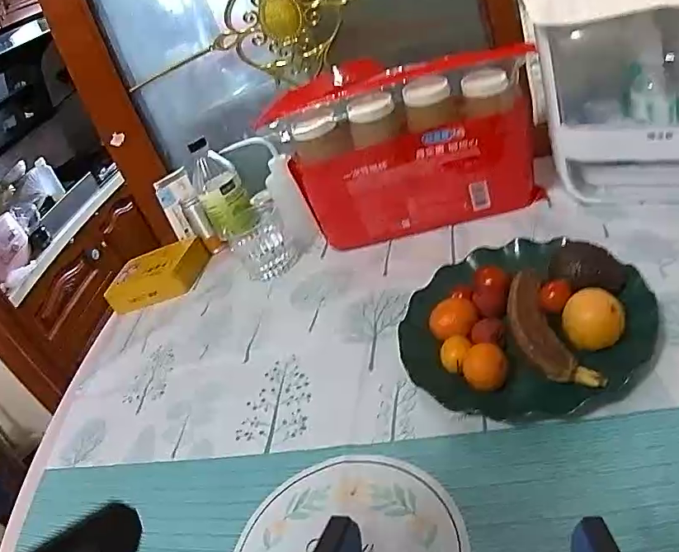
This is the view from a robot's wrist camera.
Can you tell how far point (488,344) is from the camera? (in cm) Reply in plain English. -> Point (488,344) appears at a camera distance of 40.3 cm.
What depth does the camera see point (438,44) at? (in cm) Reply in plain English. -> Looking through the camera, point (438,44) is about 71.3 cm away.
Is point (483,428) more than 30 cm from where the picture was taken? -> Yes.
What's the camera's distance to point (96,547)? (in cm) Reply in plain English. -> The z-distance from the camera to point (96,547) is 12.1 cm.
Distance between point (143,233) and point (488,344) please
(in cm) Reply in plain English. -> A string stretched from point (143,233) to point (488,344) would measure 192.7 cm.
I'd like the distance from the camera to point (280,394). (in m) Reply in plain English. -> From where the picture was taken, point (280,394) is about 0.514 m away.
